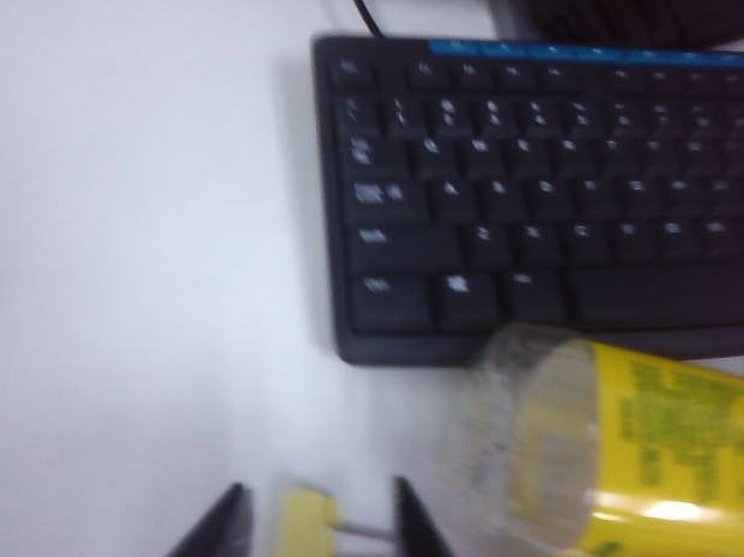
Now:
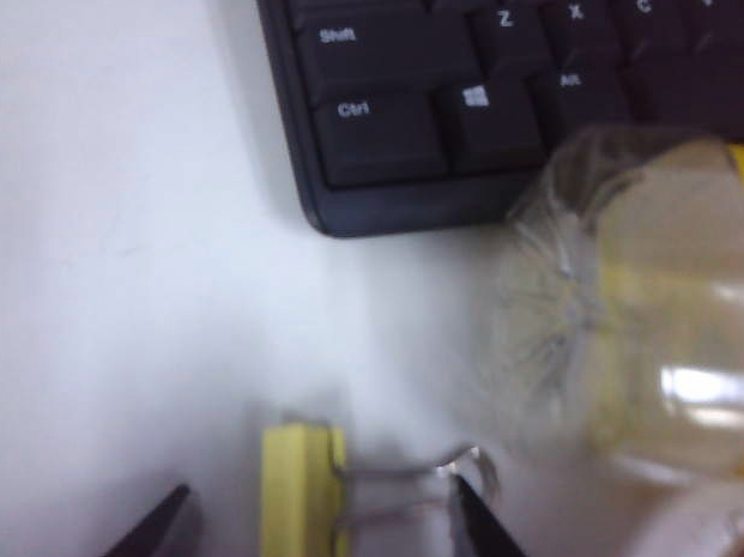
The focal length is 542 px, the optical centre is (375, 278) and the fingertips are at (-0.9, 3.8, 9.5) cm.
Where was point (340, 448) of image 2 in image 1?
[335, 511]
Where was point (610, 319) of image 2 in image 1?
[512, 447]
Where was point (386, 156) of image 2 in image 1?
[393, 316]
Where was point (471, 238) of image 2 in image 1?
[446, 376]
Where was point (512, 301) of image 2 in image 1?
[466, 423]
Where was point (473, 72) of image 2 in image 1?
[458, 264]
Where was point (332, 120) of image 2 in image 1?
[361, 288]
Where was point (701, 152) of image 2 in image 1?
[574, 348]
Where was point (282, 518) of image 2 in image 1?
[291, 551]
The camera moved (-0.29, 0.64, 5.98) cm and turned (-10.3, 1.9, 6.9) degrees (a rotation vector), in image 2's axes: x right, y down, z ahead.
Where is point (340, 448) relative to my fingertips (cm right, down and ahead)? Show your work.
Match in image 1: (335, 511)
Lens distortion: small
With the camera's turn undone = (335, 511) rotated by (10.3, -1.9, -6.9) degrees = (341, 407)
Shift in y = 407 − 448 = -41 px
Pixels from centre = 407 − 278 = 129 px
Depth = (focal length × move down − pixels from centre × move ahead) ÷ shift = (542 × 0.64 − 129 × 5.98) ÷ (-41) = (346.88 − 771.42) ÷ (-41) = -424.54 ÷ (-41) = 10.4 cm
Right of the camera = (x − centre x) × depth ÷ focal length = (340 − 375) × 10.4 ÷ 542 = -0.7 cm
Down from the camera = (y − centre y) × depth ÷ focal length = (448 − 278) × 10.4 ÷ 542 = 3.3 cm
From the fingertips = (right, down, depth) − fingertips = (-0.7, 3.3, 10.4) − (-0.9, 3.8, 9.5) = (0.2, -0.5, 0.9) cm
Would closing now pinch that exact spot? maybe
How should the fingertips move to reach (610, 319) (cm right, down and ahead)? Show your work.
Match in image 1: (512, 447)
Lens distortion: small
With the camera's turn undone = (512, 447) rotated by (10.3, -1.9, -6.9) degrees = (501, 328)
Shift in x = 501 − 610 = -109 px
Pixels from centre = 501 − 375 = 126 px
Depth = (focal length × move right − pixels from centre × move ahead) ÷ shift = (542 × (-0.29) − 126 × 5.98) ÷ (-109) = (-157.18 − 753.48) ÷ (-109) = -910.66 ÷ (-109) = 8.4 cm
Right of the camera = (x − centre x) × depth ÷ focal length = (610 − 375) × 8.4 ÷ 542 = 3.6 cm
Down from the camera = (y − centre y) × depth ÷ focal length = (319 − 278) × 8.4 ÷ 542 = 0.6 cm
From the fingertips = (right, down, depth) − fingertips = (3.6, 0.6, 8.4) − (-0.9, 3.8, 9.5) = (4.5, -3.2, -1.1) cm
Would closing now pinch that exact spot? no
